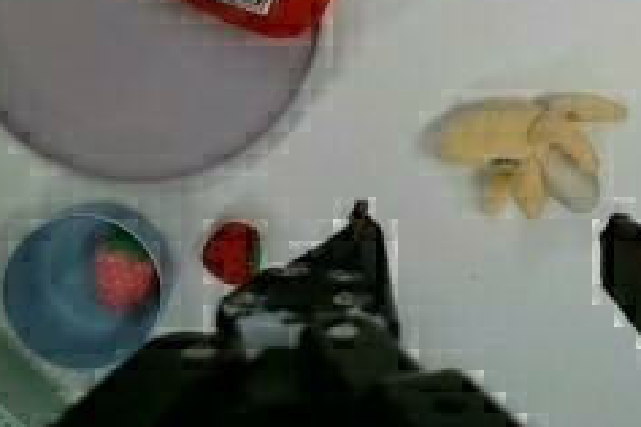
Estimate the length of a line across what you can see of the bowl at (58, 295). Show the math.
Real span: about 11.0 cm
Opposite edges: (26, 347), (150, 223)
Span in pixels = sqrt((150 - 26)^2 + (347 - 223)^2) = 175 px
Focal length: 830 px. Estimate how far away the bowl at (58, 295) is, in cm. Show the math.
Distance = focal length * real span / span in pixels = 830 * 11.0 / 175 = 52.2 cm
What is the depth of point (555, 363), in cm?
57.2
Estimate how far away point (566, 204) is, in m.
0.57
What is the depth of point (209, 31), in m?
0.57
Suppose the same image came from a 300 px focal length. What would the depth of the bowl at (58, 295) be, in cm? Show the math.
Distance = focal length * real span / span in pixels = 300 * 11.0 / 175 = 18.9 cm
